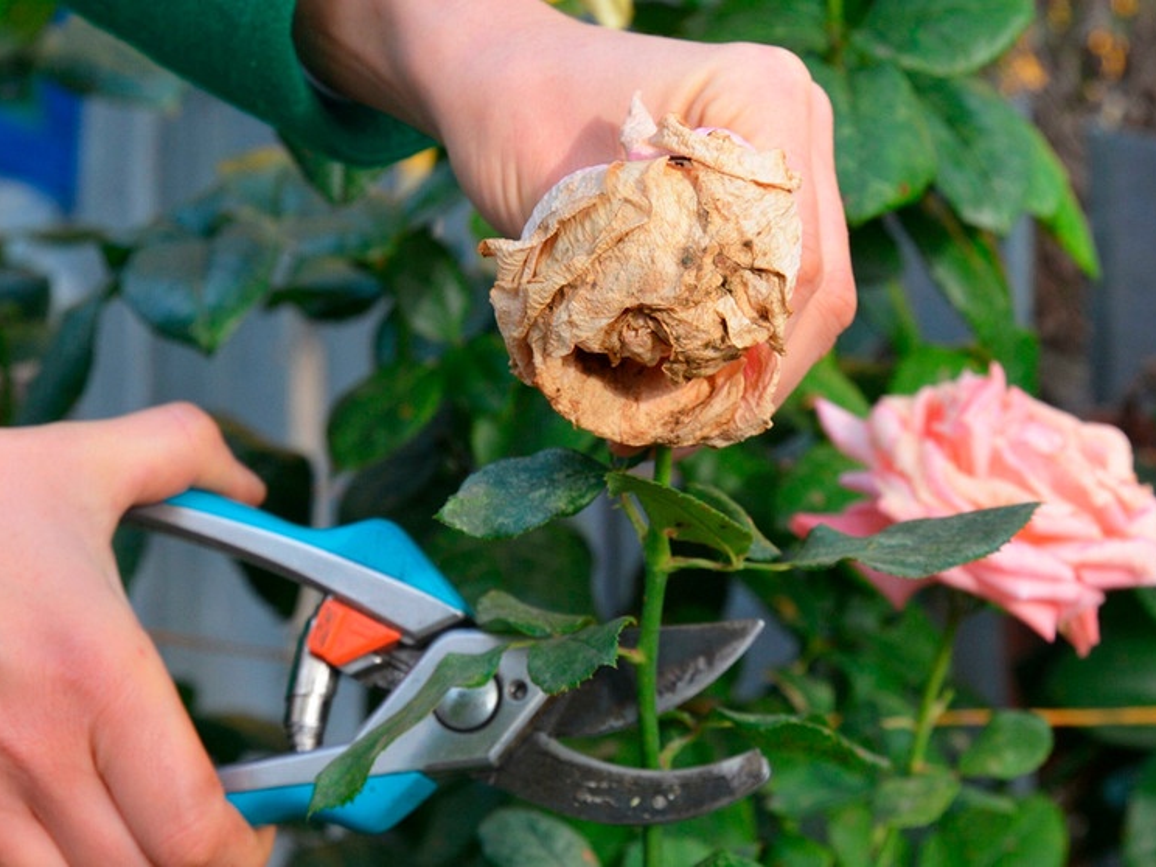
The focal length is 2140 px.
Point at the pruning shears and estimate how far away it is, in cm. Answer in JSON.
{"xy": [463, 724], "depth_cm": 51.6}
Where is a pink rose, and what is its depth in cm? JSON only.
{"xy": [1006, 471], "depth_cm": 54.1}
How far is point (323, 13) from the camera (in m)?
0.531
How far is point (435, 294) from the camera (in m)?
0.653
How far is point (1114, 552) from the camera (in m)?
0.535
